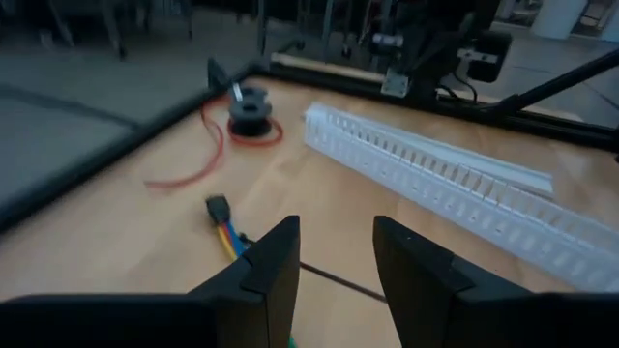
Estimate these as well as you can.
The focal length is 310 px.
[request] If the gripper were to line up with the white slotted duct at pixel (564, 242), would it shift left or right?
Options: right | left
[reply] right
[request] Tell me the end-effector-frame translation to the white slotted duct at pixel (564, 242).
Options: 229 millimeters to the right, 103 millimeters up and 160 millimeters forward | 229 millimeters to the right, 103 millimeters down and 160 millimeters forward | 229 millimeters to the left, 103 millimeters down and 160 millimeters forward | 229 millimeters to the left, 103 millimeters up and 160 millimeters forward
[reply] 229 millimeters to the right, 103 millimeters down and 160 millimeters forward
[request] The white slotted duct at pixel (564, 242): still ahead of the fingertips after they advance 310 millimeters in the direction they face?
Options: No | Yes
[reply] No
